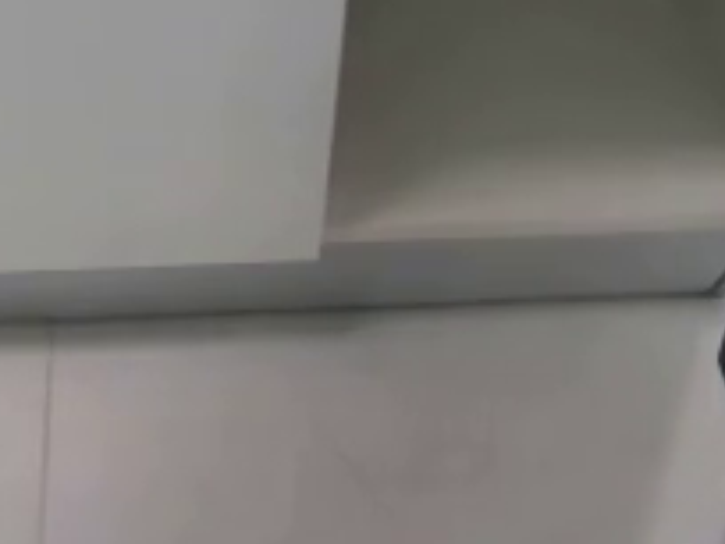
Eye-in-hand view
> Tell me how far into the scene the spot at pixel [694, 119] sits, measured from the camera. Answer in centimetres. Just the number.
101.7
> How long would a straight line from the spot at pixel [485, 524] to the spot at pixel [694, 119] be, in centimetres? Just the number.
38.8
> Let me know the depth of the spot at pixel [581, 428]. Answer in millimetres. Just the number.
943
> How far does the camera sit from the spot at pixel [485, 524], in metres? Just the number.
0.865
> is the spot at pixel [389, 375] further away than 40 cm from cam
yes
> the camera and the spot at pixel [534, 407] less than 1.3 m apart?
yes
